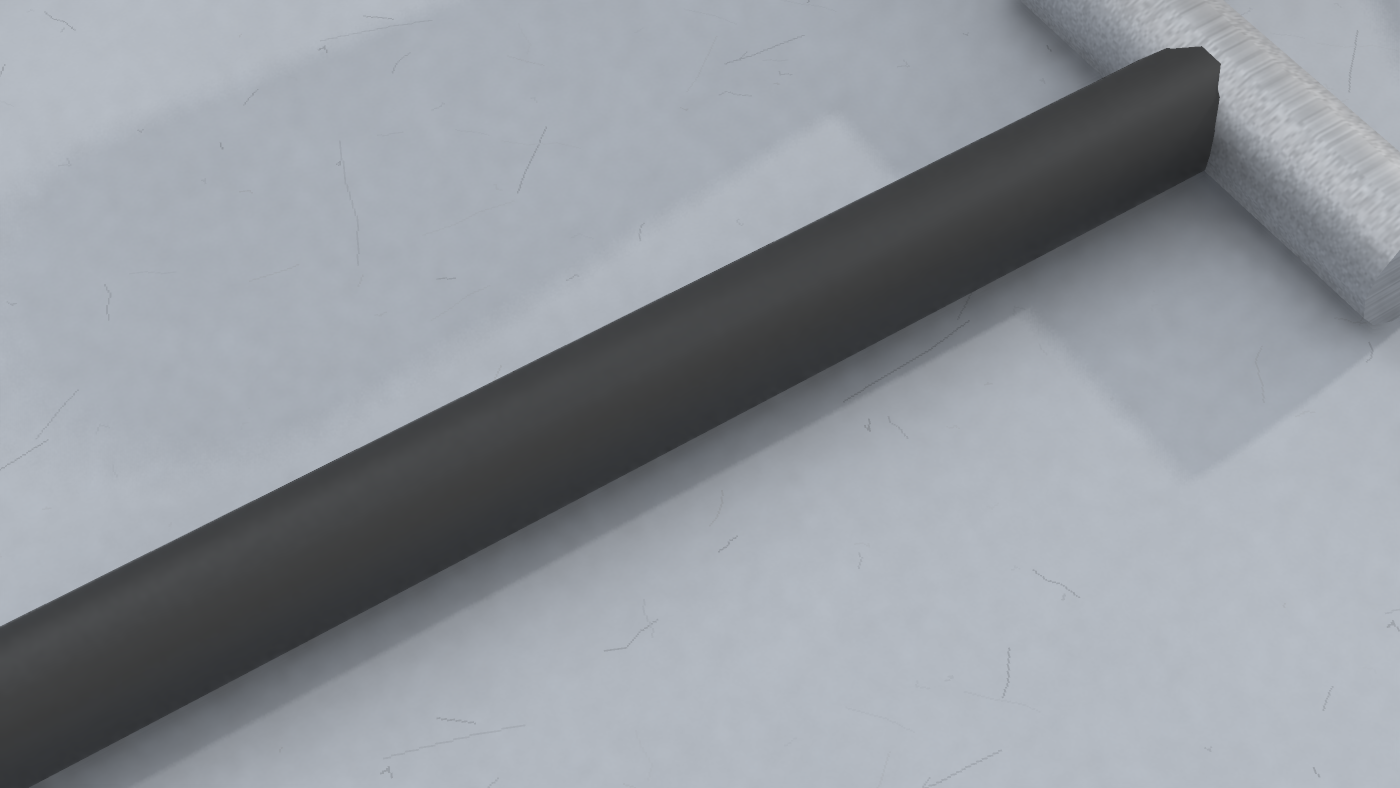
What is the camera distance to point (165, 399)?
0.413 metres

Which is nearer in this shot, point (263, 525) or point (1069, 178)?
point (263, 525)

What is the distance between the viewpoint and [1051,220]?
415 millimetres

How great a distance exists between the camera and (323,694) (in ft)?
1.230

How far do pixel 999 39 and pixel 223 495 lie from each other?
0.610ft

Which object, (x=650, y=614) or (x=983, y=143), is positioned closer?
(x=650, y=614)

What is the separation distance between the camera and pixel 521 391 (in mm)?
381

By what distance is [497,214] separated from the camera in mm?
440

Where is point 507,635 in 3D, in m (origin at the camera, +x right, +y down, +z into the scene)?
(-0.032, 0.041, 0.382)

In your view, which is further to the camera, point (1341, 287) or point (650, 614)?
point (1341, 287)

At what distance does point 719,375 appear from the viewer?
39.0 centimetres

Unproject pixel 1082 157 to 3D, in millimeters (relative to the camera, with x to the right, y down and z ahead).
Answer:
(70, -43, 417)

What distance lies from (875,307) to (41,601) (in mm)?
153

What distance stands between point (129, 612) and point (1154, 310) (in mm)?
195

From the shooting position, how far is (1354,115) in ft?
1.385

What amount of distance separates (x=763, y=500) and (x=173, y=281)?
0.122 metres

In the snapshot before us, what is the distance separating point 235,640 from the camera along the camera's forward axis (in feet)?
1.181

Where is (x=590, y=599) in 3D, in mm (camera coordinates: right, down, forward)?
(-19, 35, 386)

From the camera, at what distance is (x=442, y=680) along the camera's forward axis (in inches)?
14.82

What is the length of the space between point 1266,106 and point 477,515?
6.58 inches
